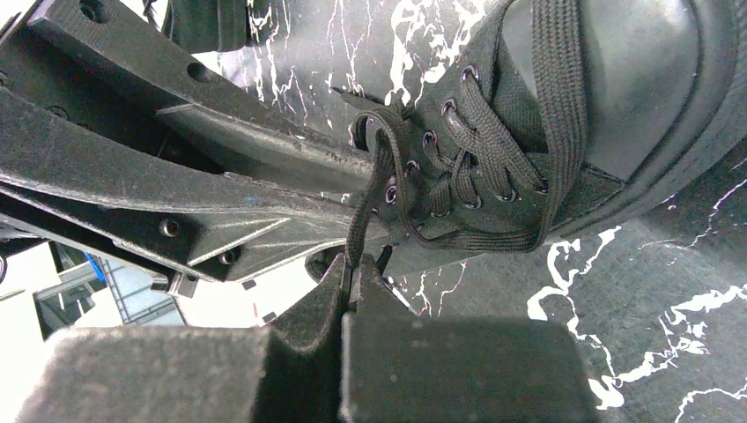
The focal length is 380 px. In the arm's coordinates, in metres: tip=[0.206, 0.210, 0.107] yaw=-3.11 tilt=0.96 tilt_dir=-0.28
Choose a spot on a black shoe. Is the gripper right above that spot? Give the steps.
Black shoe: at (580, 115)
Going straight down, the gripper lands at: (424, 225)
Offset right in the image ≈ 0.049 m
Offset up in the image ≈ 0.064 m
Image right, in the arm's axes = (cos(yaw), sin(yaw)) = (cos(-3.11), sin(-3.11)) = (-1.000, -0.032)
Image up, in the arm's axes = (-sin(yaw), cos(yaw)) = (0.032, -1.000)
Move = offset right * image right + offset up * image up = 0.049 * (-1.000, -0.032) + 0.064 * (0.032, -1.000) = (-0.047, -0.066) m
Target = tip + move = (0.206, 0.210) + (-0.047, -0.066) = (0.159, 0.144) m
Length of the move = sqrt((-0.047)^2 + (-0.066)^2) = 0.081 m
Lined up (within 0.02 m)? 0.081 >= 0.02, so no
